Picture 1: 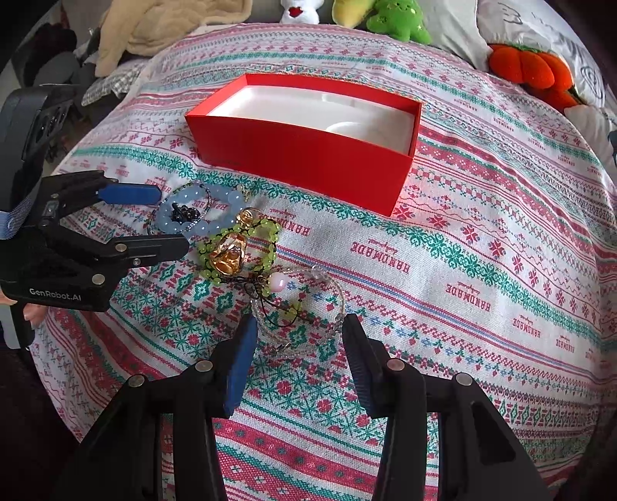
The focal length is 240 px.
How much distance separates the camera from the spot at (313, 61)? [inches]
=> Approximately 11.3 inches.
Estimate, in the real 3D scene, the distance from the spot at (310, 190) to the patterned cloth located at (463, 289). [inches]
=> Approximately 5.3 inches.
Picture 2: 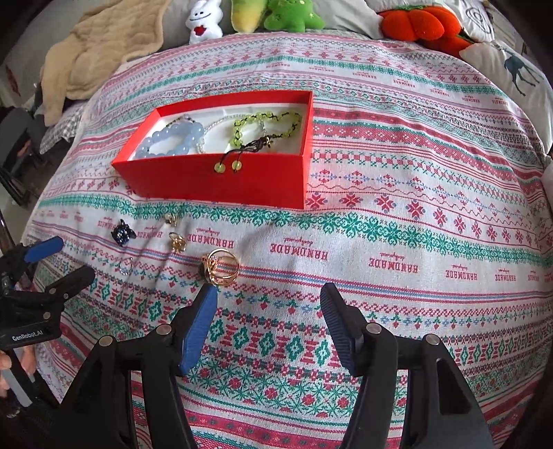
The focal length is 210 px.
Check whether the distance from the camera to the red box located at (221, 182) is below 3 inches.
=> No.
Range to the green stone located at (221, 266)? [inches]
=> Approximately 6.2 inches.
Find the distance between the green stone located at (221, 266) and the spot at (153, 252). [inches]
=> Approximately 2.6 inches.
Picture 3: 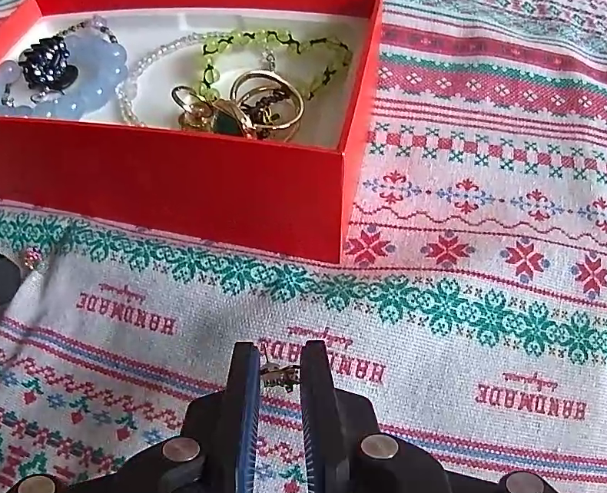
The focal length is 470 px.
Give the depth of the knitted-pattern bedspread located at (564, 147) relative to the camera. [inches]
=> Approximately 7.2 inches.
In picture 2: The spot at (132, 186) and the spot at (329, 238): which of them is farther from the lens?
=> The spot at (132, 186).
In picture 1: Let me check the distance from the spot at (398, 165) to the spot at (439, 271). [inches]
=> Approximately 3.0 inches.
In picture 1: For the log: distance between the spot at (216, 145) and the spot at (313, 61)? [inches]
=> Approximately 10.8 inches.
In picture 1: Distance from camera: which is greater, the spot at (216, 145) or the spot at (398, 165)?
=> The spot at (216, 145).
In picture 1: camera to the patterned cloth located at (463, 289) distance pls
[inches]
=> Approximately 5.3 inches.
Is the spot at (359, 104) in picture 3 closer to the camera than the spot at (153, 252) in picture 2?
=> Yes.
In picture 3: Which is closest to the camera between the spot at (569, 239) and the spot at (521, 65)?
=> The spot at (569, 239).
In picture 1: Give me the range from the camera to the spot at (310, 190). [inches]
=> Approximately 7.0 inches.
